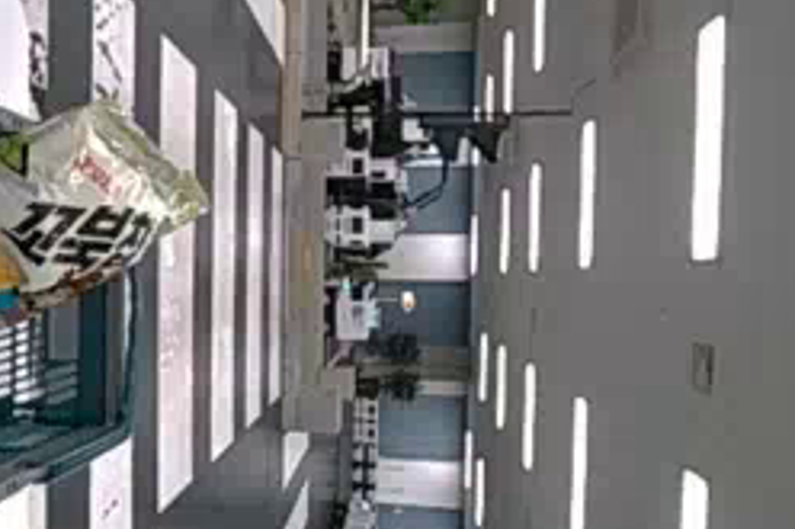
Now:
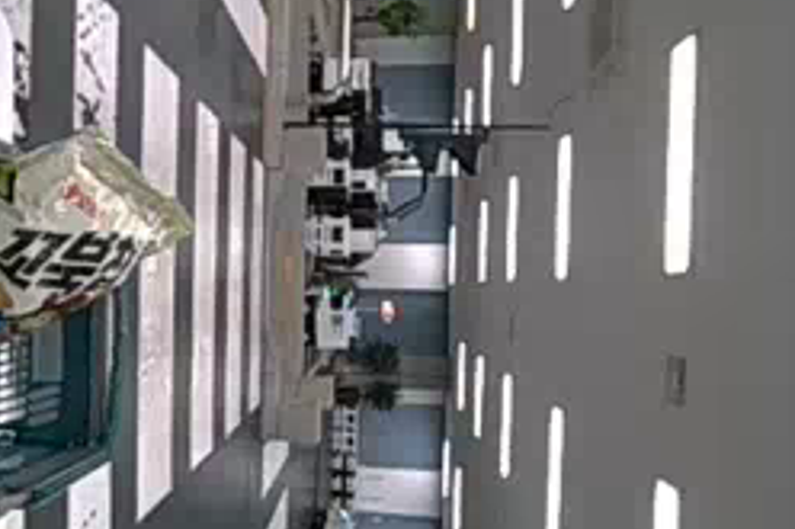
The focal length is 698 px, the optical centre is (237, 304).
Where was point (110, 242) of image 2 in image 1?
[126, 217]
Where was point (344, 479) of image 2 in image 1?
[365, 470]
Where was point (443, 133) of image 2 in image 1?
[464, 120]
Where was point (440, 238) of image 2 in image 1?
[461, 228]
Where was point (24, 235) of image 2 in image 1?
[38, 209]
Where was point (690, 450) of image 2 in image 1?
[720, 442]
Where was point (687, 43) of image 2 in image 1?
[715, 25]
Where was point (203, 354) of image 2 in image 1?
[223, 345]
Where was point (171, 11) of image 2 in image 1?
[188, 0]
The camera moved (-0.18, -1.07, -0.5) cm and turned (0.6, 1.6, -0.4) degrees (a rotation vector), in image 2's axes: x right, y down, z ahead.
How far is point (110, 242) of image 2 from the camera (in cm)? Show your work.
Same point in image 1: (126, 217)
Lens distortion: small
Without the rotation = (126, 217) rotated by (-0.6, -1.6, 0.4) degrees = (107, 223)
Disparity in y = 223 − 242 = -19 px
Pixels from centre = 223 − 304 = -81 px
Depth = (focal length × move down − pixels from centre × move ahead) ÷ disparity = (698 × (-1.07) − (-81) × (-0.5)) ÷ (-19) = (-746.86 − 40.5) ÷ (-19) = -787.36 ÷ (-19) = 41.4 cm
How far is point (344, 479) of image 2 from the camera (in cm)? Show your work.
Same point in image 1: (365, 470)
Lens distortion: small
Without the rotation = (365, 470) rotated by (-0.6, -1.6, 0.4) degrees = (344, 478)
Disparity in y = 478 − 479 = -1 px, too small to triangulate
Depth ≈ 1443.5 cm
